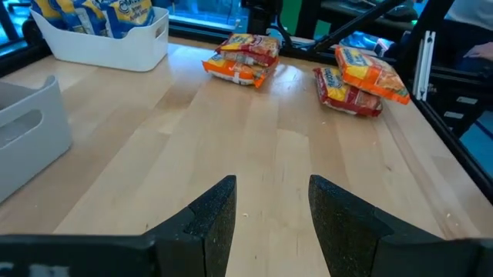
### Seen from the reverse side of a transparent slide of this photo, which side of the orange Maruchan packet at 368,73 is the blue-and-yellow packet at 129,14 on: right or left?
Right

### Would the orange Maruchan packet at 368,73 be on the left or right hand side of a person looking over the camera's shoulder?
Right

